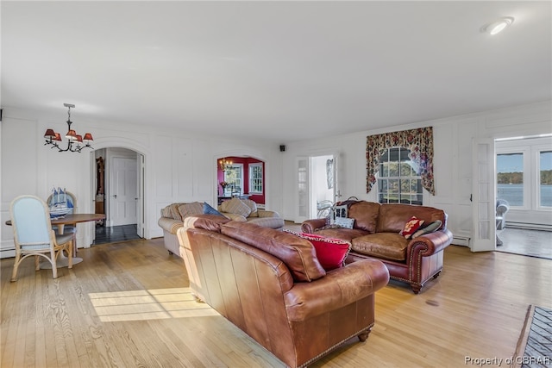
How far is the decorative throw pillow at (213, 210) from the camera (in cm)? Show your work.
Opposite edges: (203, 202), (223, 216)
True size ≈ 37.0 cm
Size in pixels = sqrt((223 - 203)^2 + (216 - 202)^2) = 24 px
Focal length ≈ 270 px
Depth = focal length * true size / size in pixels = 270 * 37.0 / 24 = 416.2 cm
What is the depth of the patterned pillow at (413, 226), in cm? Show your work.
Opposite edges: (419, 218), (402, 236)
True size ≈ 32.9 cm
Size in pixels = sqrt((419 - 402)^2 + (236 - 218)^2) = 25 px
Depth = focal length * true size / size in pixels = 270 * 32.9 / 25 = 355.3 cm
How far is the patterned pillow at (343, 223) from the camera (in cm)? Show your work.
Opposite edges: (334, 221), (354, 224)
True size ≈ 33.3 cm
Size in pixels = sqrt((354 - 334)^2 + (224 - 221)^2) = 20 px
Depth = focal length * true size / size in pixels = 270 * 33.3 / 20 = 449.6 cm
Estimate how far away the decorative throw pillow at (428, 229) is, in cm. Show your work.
Opposite edges: (411, 237), (442, 222)
True size ≈ 43.8 cm
Size in pixels = sqrt((442 - 411)^2 + (237 - 222)^2) = 34 px
Depth = focal length * true size / size in pixels = 270 * 43.8 / 34 = 347.8 cm
